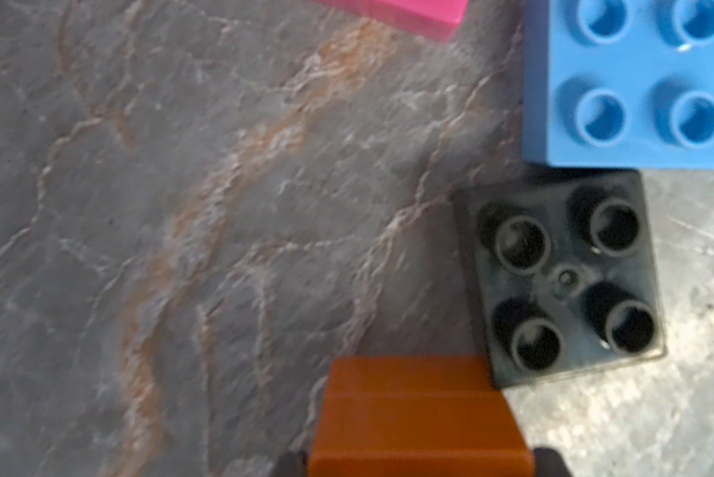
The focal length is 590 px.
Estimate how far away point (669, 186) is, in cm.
12.4
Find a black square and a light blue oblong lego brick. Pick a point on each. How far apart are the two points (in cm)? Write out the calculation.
Black square: at (557, 240), depth ~ 10.4 cm
Light blue oblong lego brick: at (680, 72), depth ~ 10.5 cm
Offset in the image plane ~ 3.5 cm
Depth offset = 10.5 - 10.4 = 0.1 cm
Straight-line distance = sqrt(offset in the image plane**2 + depth offset**2) = sqrt(3.5**2 + 0.1**2) = 3.5 cm
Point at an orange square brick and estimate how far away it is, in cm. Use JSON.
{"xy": [423, 467], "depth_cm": 7.9}
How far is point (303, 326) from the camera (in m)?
0.121
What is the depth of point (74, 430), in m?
0.119
